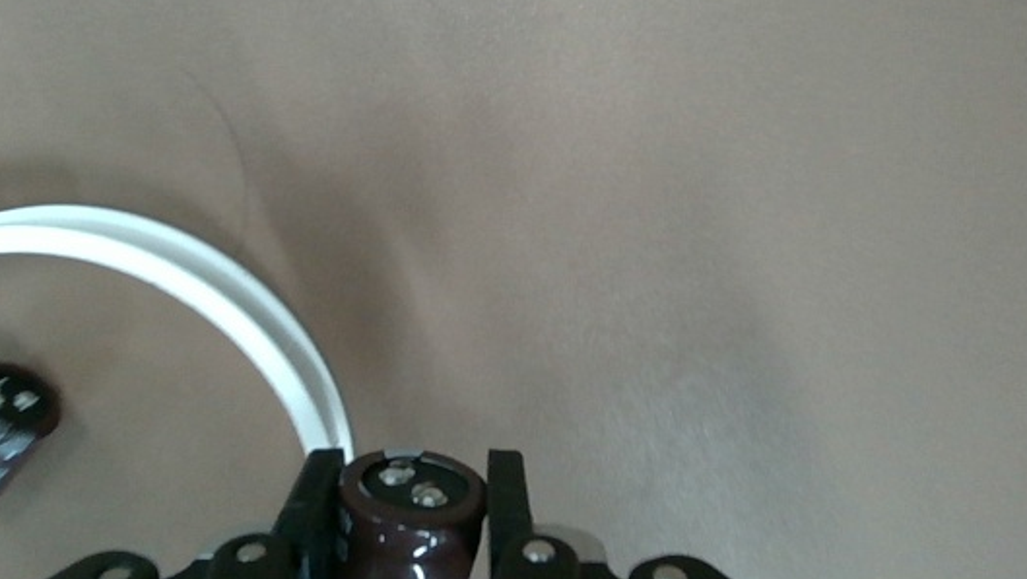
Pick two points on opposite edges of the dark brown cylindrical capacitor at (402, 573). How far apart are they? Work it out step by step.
Real size ≈ 2.4 cm
Endpoints: (338, 570), (468, 578)
Size in the image = sqrt((468 - 338)^2 + (578 - 570)^2) = 130 px
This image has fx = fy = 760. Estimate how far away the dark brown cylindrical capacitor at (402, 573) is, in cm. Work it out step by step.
Depth = focal length * real size / size in the image = 760 * 2.4 / 130 = 14.0 cm
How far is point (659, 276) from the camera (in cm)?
21.6
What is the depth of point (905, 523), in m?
0.232
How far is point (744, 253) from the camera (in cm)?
21.3
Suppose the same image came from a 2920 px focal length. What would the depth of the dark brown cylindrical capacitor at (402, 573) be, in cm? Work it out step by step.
Depth = focal length * real size / size in the image = 2920 * 2.4 / 130 = 53.9 cm
